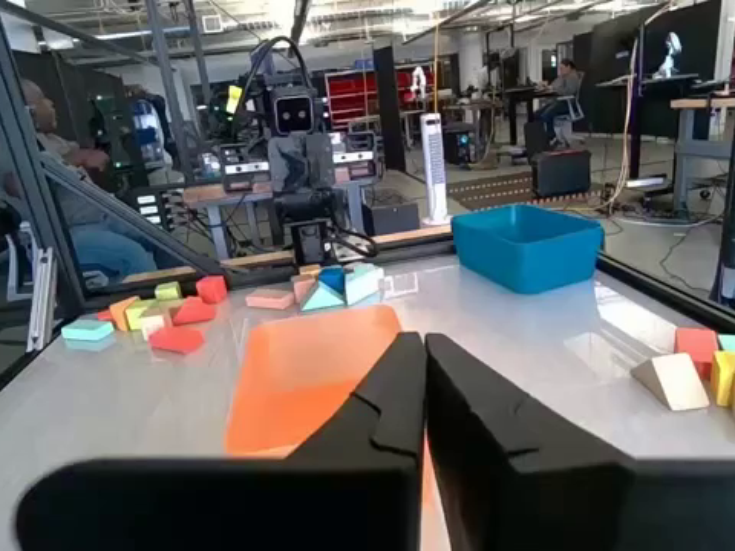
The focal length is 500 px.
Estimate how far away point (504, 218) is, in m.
0.75
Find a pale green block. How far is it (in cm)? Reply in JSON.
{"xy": [86, 329], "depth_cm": 63.1}
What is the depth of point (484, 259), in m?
0.66
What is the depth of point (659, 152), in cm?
377.4
